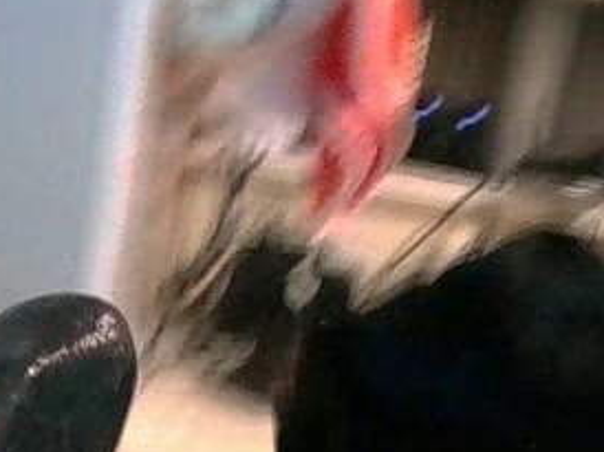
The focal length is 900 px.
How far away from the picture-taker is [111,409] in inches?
3.64

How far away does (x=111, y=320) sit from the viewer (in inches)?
3.80

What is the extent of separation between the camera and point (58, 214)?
0.36 metres

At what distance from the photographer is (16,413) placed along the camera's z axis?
0.242ft

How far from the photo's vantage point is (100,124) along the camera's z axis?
361mm

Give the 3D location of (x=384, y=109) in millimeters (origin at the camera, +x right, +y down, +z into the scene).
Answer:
(45, -63, 488)

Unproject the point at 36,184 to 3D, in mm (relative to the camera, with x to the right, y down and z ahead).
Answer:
(-105, -16, 358)

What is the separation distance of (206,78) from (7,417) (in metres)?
0.39

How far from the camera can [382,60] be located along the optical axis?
46.9 cm

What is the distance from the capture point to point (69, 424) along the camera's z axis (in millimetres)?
81

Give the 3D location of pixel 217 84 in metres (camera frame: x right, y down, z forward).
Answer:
(-0.042, -0.070, 0.450)

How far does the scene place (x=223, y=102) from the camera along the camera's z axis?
451mm

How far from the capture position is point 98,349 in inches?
3.46
